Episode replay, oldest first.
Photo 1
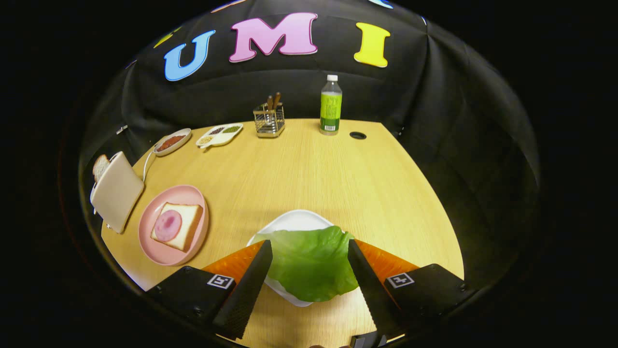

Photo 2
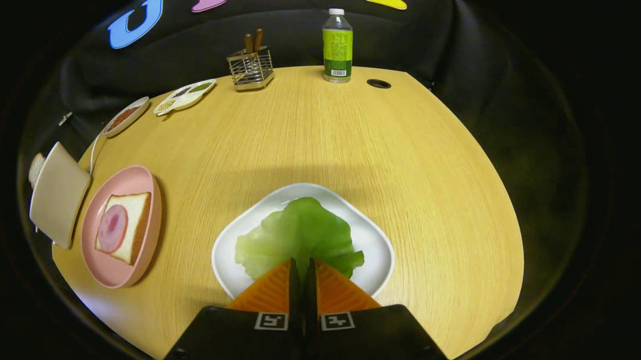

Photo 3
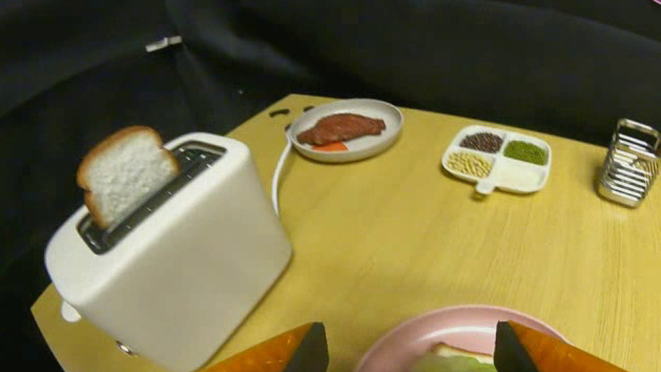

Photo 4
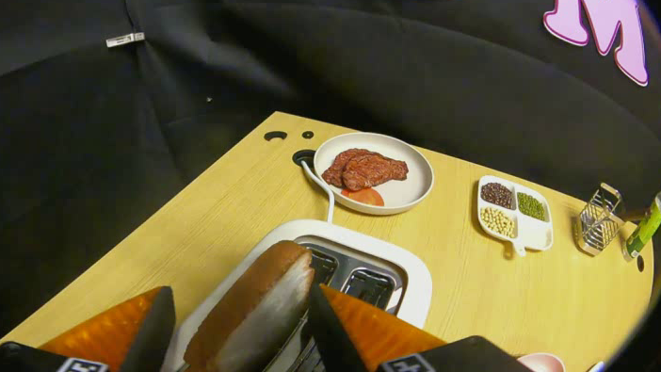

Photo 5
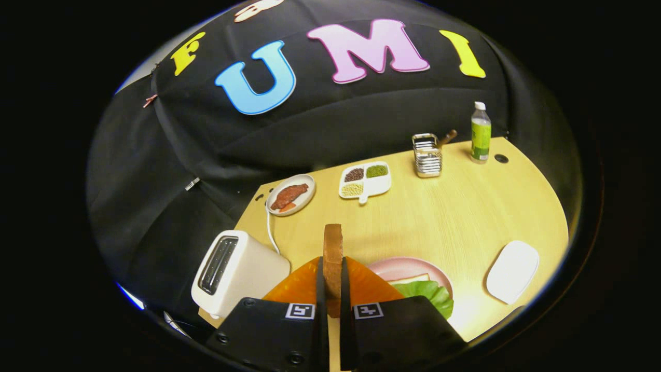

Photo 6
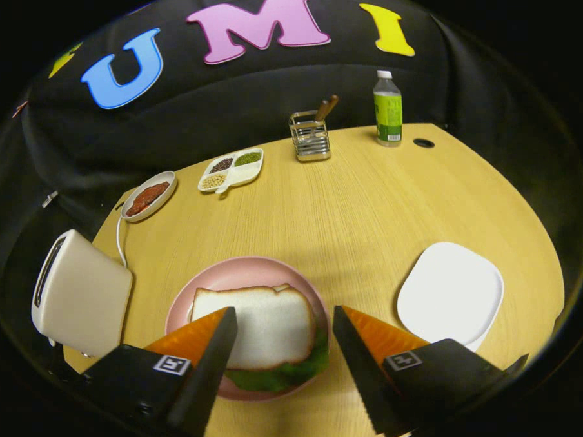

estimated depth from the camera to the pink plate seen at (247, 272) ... 0.264 metres
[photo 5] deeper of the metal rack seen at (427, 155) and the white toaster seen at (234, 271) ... the metal rack
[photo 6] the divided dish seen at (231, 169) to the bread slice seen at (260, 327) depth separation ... 0.291 metres
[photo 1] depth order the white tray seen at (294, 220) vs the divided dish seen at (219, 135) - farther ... the divided dish
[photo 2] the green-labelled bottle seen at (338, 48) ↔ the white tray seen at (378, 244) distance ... 0.404 metres
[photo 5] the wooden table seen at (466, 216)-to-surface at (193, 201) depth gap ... 0.431 metres
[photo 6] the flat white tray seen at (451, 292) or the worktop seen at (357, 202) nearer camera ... the flat white tray
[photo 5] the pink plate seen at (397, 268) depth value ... 0.262 metres
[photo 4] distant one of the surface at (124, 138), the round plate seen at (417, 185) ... the surface at (124, 138)
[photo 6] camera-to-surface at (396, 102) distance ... 0.348 metres
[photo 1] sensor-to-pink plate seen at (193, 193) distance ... 0.264 metres
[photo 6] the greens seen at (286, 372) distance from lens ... 0.149 metres
